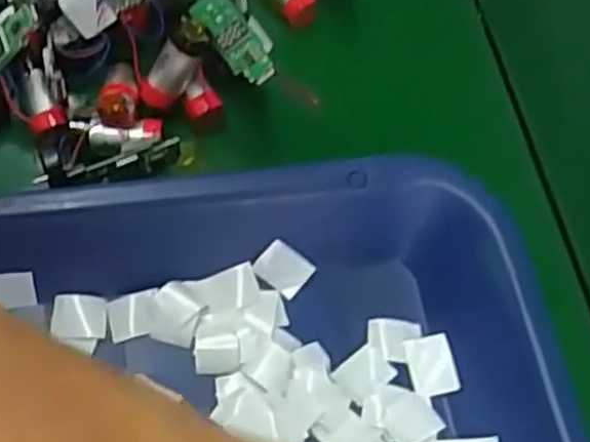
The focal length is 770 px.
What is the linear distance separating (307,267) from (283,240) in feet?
0.044

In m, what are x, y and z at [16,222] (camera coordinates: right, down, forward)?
(-0.095, 0.001, 0.257)

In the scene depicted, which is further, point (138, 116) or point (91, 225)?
point (138, 116)

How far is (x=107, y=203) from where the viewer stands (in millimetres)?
264

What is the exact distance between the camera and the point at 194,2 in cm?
29.6

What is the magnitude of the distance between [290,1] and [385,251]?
119 mm

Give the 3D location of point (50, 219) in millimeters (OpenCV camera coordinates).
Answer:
(-84, 0, 260)

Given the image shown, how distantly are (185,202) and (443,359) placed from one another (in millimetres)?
106

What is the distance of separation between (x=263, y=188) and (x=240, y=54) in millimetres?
56

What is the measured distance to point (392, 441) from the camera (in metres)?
0.272

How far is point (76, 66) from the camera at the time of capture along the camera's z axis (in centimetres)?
28.5

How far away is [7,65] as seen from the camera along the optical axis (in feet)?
0.930

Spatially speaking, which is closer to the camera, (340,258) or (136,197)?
(136,197)

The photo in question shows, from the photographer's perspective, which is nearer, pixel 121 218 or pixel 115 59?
pixel 121 218

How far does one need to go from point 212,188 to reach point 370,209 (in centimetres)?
5.8

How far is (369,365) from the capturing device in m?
0.281

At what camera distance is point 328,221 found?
0.285m

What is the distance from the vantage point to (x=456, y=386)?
0.280 metres

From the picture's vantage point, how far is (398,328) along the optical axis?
289mm

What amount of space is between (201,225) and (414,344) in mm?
87

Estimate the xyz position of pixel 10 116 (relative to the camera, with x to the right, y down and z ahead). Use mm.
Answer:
(-117, -43, 308)
